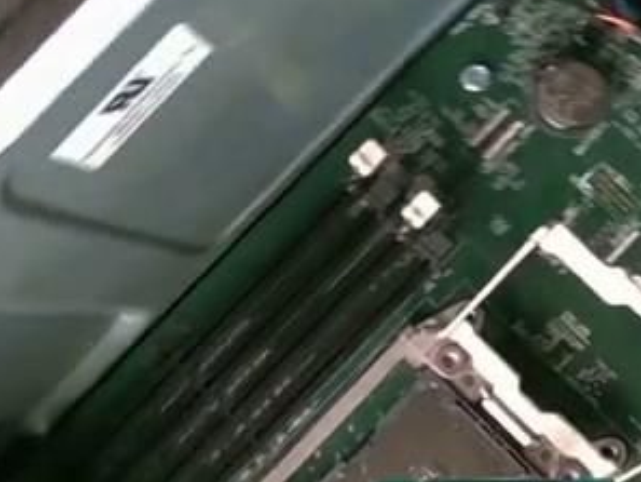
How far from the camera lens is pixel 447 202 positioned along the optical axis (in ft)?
0.813

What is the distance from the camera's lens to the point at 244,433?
0.819 feet

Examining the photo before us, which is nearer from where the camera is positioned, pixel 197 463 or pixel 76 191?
pixel 76 191

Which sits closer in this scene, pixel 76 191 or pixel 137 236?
pixel 76 191

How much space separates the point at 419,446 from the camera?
9.41 inches

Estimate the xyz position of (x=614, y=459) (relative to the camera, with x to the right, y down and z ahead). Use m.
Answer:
(0.083, 0.062, 0.233)

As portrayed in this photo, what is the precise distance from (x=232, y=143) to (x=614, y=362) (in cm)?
12.3

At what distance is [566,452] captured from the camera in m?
0.226

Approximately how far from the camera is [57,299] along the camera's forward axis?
0.640 feet

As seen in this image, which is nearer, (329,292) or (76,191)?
(76,191)

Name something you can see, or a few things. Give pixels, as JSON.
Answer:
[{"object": "cpu cover", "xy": [611, 318]}]

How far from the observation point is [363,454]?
0.241m

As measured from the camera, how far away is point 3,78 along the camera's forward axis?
0.351 feet

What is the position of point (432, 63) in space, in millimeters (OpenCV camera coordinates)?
(34, -52, 253)

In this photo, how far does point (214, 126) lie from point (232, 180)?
36mm

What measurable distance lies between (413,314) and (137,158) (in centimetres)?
10.5

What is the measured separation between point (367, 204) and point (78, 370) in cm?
9.6

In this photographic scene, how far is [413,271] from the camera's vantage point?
9.55 inches
